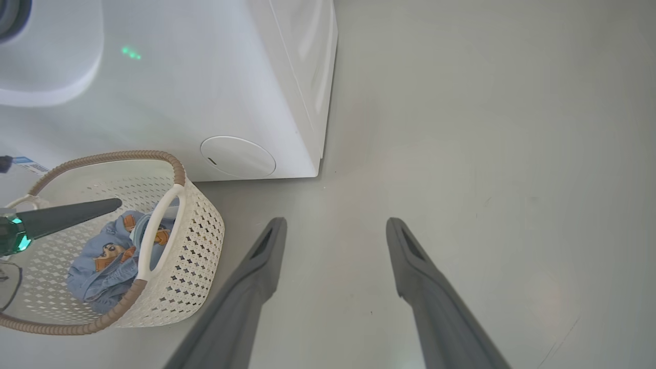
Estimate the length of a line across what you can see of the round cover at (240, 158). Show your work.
Real span ≈ 10.7 cm
Edge pixels: (201, 144), (273, 170)
Span in pixels = √((273 − 201)² + (170 − 144)²) = 77 px
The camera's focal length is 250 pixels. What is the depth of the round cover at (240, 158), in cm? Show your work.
Depth = focal length × real span ÷ span in pixels = 250 × 10.7 ÷ 77 = 34.7 cm
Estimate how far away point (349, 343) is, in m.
0.296
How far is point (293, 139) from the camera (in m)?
0.322
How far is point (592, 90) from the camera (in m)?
0.391
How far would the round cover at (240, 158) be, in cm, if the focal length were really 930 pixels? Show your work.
Depth = focal length × real span ÷ span in pixels = 930 × 10.7 ÷ 77 = 129.2 cm
